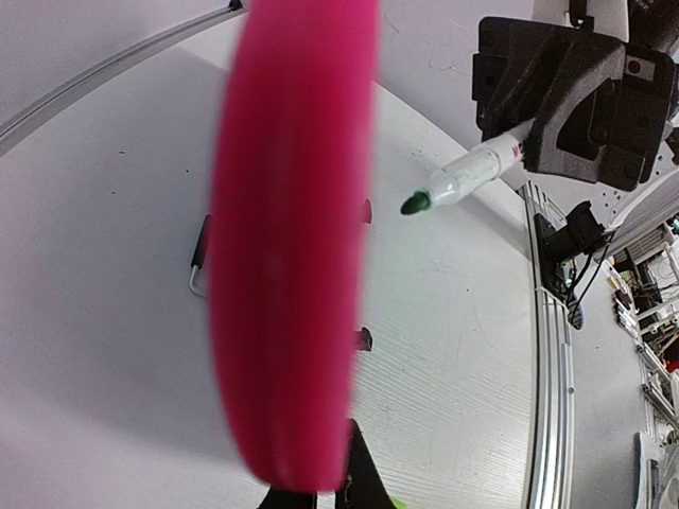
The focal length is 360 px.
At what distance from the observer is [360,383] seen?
12.59 inches

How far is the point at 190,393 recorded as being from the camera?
0.248 m

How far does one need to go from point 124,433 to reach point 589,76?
1.075 ft

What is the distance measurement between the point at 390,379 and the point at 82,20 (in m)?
0.530

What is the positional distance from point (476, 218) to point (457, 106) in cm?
25.5

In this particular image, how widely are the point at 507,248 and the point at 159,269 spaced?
1.756 feet

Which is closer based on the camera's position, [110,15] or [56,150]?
[56,150]

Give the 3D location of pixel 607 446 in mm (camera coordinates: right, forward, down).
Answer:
(493, 443, 354)

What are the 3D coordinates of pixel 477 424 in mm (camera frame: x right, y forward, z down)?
(168, 356, 201)

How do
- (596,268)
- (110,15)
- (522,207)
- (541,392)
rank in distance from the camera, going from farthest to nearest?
(596,268), (522,207), (541,392), (110,15)

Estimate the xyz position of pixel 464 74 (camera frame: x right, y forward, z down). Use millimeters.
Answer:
(257, 610, -334)

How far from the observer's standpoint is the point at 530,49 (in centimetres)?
10.9

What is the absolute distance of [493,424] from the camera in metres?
0.366

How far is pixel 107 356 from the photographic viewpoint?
0.752 ft

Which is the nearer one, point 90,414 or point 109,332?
point 90,414

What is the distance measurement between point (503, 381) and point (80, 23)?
2.247 ft

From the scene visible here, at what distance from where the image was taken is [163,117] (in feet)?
1.211

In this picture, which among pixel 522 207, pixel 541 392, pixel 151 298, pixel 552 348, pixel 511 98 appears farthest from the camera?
pixel 522 207

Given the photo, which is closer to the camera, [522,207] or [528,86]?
[528,86]

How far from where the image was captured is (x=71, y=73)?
335mm

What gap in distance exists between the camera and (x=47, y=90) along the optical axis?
1.020 ft

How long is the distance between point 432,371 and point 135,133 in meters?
0.413

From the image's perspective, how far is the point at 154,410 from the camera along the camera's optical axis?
22.7 cm
